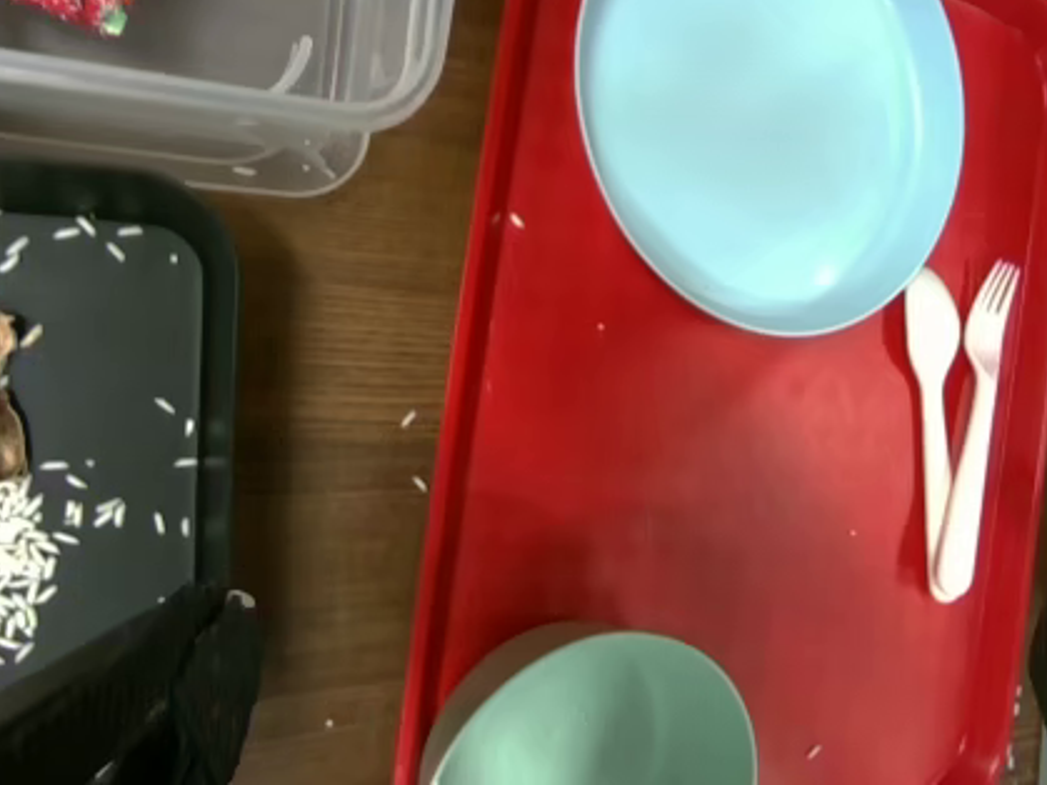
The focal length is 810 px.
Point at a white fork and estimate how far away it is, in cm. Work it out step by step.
Pixel: (990, 308)
Opposite edges: (947, 599), (998, 262)
Apparent span = sqrt((998 - 947)^2 + (599 - 262)^2) = 341 px
Actual span ≈ 16.2 cm
Distance = focal length * actual span / apparent span = 810 * 16.2 / 341 = 38.5 cm
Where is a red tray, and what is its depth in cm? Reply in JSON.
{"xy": [680, 493], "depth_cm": 32.1}
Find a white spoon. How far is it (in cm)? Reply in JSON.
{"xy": [930, 306], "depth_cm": 36.9}
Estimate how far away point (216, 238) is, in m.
0.24
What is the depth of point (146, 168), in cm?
23.6
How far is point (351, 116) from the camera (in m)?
0.17
